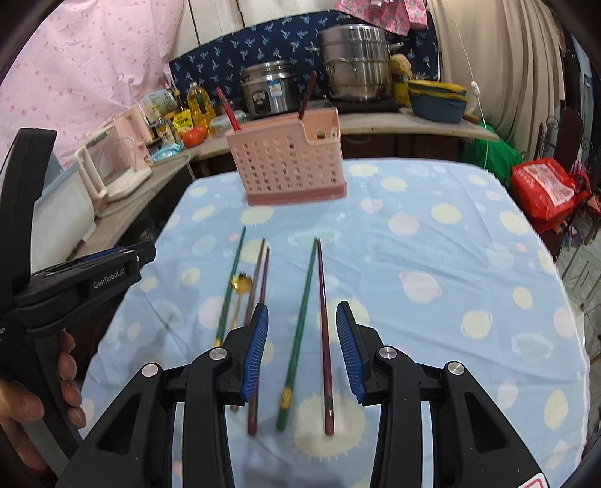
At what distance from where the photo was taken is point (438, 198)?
1.144 ft

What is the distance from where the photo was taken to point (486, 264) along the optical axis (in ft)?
0.765

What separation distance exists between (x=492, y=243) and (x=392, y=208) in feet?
0.561

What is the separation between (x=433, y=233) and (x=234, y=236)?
12.07 inches

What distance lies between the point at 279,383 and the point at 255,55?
4.427 ft

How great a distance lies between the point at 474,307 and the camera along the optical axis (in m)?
0.201

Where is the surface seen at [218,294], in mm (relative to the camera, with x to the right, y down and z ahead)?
(-110, 55, 288)

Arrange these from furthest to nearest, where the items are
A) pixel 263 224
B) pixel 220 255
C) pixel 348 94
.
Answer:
pixel 348 94, pixel 263 224, pixel 220 255

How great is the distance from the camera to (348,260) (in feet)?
0.948

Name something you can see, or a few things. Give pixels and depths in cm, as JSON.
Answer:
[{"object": "small gold spoon", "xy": [240, 283], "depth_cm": 28.5}, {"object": "dotted blue tablecloth", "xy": [432, 263], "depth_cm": 25.7}, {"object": "pink perforated caddy", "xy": [287, 165], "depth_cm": 36.4}]

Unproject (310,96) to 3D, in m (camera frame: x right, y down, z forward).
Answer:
(0.047, -0.859, 1.077)

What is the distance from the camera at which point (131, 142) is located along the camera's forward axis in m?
0.547

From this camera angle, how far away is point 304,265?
0.979 feet

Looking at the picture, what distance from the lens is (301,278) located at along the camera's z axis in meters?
0.283

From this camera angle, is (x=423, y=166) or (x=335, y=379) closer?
(x=335, y=379)

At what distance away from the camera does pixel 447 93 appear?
0.525m

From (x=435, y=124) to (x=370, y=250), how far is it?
0.655m

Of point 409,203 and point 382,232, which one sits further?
point 409,203
